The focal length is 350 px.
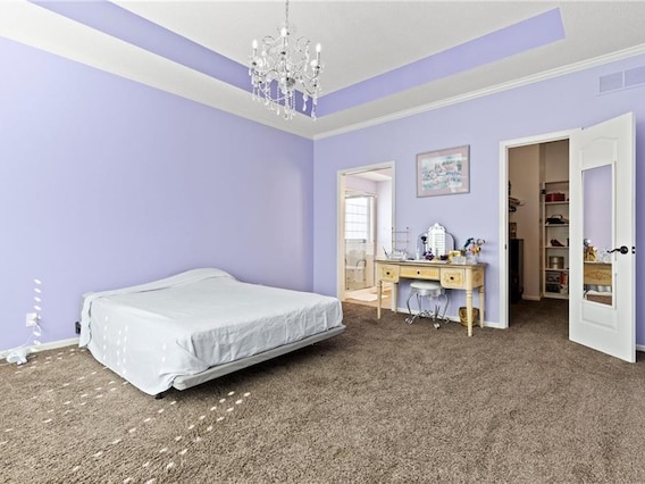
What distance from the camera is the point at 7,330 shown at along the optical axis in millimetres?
2957

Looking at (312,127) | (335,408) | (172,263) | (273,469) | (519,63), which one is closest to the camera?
(273,469)

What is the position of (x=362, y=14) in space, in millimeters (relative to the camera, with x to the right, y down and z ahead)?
(355, -1992, 3058)

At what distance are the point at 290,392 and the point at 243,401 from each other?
30 centimetres

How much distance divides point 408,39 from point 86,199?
3.47 meters

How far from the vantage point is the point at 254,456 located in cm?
164

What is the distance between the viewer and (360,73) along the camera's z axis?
4160 mm

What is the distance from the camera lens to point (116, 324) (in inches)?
104

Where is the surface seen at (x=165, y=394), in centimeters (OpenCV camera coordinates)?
(-102, 99, 229)

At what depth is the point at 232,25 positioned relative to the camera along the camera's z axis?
325 cm

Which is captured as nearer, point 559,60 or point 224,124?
point 559,60

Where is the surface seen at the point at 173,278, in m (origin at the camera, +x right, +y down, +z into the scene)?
(-1.61, 0.40, 3.82)

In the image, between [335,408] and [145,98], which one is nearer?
[335,408]

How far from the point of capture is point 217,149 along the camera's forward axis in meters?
4.43

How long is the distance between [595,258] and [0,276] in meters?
5.09

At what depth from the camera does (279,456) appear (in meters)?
1.64

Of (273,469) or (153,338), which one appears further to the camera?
(153,338)

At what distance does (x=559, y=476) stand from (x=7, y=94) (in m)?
4.48

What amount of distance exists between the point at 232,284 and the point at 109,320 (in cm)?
135

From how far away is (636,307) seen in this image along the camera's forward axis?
3.09m

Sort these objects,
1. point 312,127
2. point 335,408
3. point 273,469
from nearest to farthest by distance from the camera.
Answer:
point 273,469, point 335,408, point 312,127

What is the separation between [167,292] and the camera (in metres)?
3.43

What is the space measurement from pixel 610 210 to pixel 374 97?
2.71m
